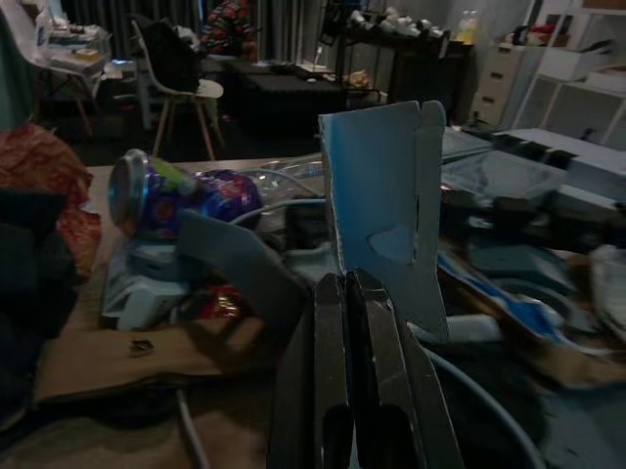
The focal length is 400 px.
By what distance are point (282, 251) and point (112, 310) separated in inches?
4.26

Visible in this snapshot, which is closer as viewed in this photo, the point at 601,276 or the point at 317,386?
the point at 317,386

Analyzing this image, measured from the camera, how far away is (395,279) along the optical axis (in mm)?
138

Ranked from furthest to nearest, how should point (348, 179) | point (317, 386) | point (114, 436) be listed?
point (114, 436) → point (348, 179) → point (317, 386)

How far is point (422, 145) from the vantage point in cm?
13.1

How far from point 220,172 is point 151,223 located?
80 mm

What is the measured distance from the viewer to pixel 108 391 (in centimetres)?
18.7

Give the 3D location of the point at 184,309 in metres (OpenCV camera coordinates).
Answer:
(-0.081, 0.046, 0.243)

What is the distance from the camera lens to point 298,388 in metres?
0.070

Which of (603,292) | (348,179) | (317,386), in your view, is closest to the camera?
(317,386)

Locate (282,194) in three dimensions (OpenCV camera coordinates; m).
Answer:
(-0.031, -0.036, 0.357)

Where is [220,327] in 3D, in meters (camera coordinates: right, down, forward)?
(-0.056, 0.054, 0.231)

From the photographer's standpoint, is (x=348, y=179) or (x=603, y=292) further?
(x=603, y=292)

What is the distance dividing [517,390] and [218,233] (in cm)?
17.6

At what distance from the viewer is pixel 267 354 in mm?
219

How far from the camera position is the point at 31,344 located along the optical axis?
0.193m

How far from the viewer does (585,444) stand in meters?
0.200

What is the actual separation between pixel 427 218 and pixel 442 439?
3.28 inches

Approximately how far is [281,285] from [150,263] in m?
0.089

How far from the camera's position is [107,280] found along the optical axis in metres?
0.260

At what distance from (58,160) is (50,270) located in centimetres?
10.6

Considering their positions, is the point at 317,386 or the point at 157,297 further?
the point at 157,297

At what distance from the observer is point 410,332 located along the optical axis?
8.2cm
